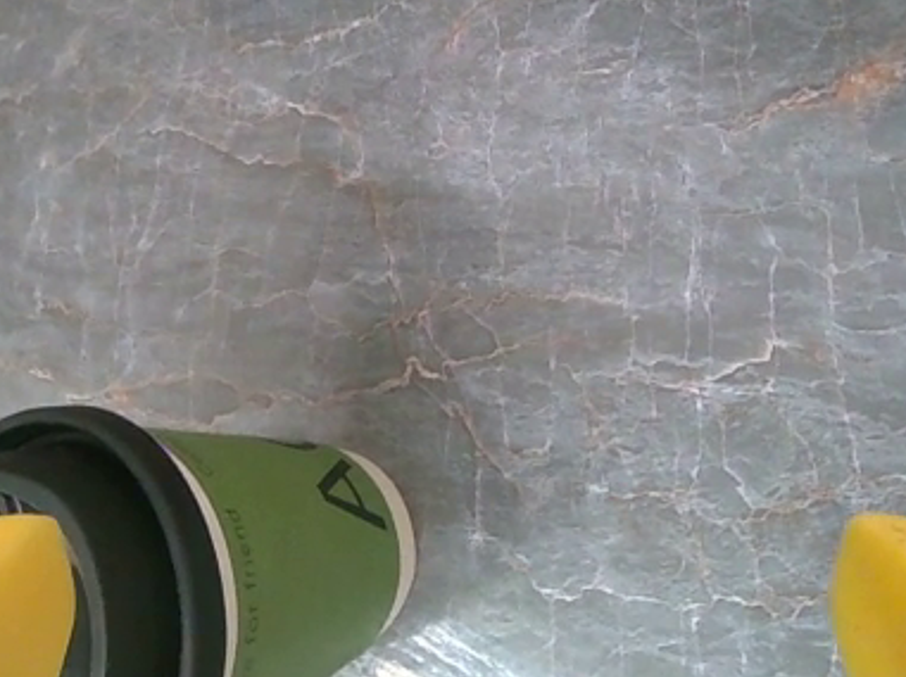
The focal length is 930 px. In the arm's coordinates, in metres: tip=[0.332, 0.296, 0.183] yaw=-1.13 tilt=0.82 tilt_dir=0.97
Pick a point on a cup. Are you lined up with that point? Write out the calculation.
Cup: pixel (189, 573)
Spot straight below the gripper: (759, 473)
Gap right in the picture ~ -0.088 m
Gap up in the picture ~ -0.015 m
Picture right, in the arm's axes = (cos(yaw), sin(yaw)) = (cos(-1.13), sin(-1.13)) = (0.427, -0.904)
Picture up, in the arm's axes = (-sin(yaw), cos(yaw)) = (0.904, 0.427)
Move = gap right * picture right + gap up * picture up = -0.088 * (0.427, -0.904) + (-0.015) * (0.904, 0.427) = (-0.051, 0.073) m
Target = tip + move = (0.332, 0.296) + (-0.051, 0.073) = (0.281, 0.369) m
Length of the move = sqrt((-0.051)**2 + 0.073**2) = 0.089 m
Lined up (within 0.02 m)? 0.089 >= 0.02, so no
